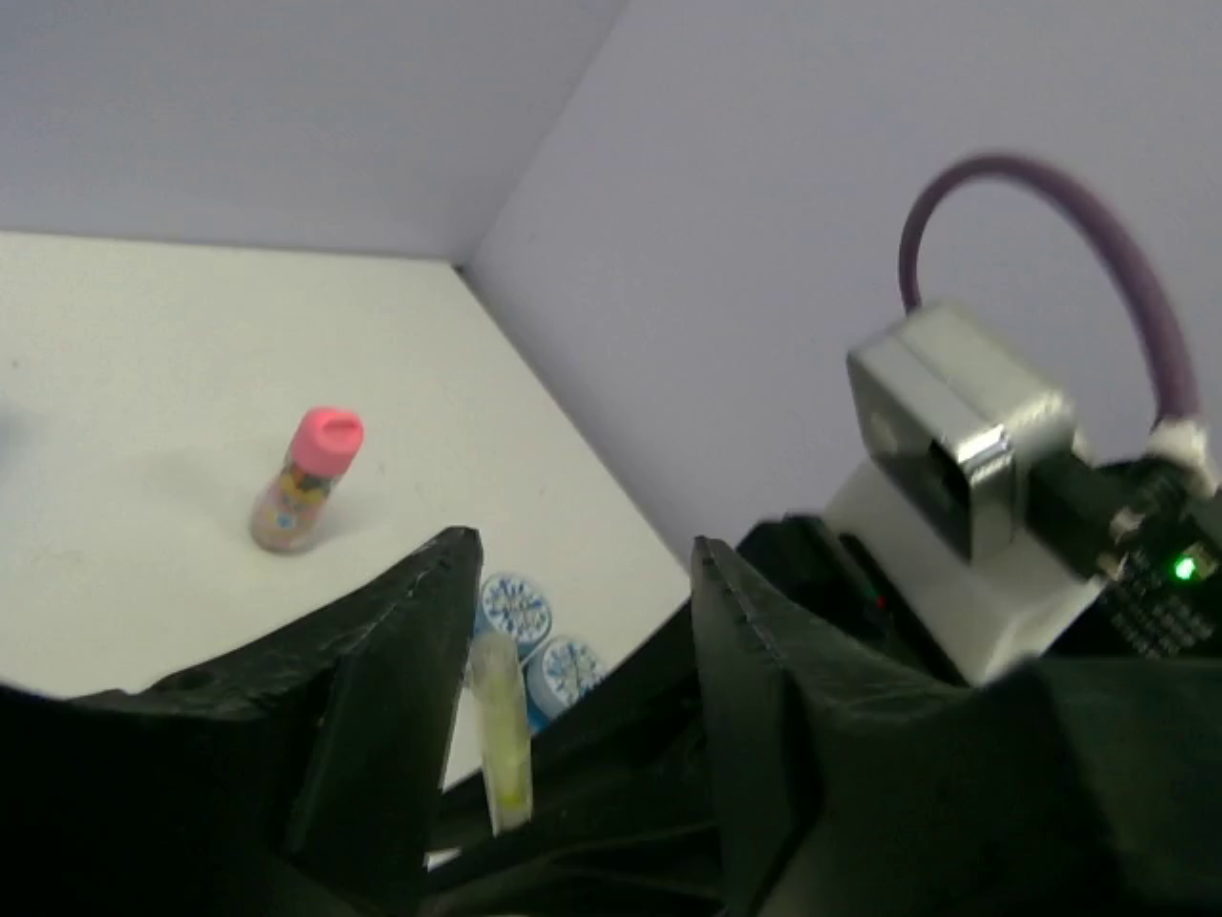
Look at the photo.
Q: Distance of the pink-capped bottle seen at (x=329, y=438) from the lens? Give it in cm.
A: 49.4 centimeters.
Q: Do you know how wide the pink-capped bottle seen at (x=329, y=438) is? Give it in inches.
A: 1.4 inches.
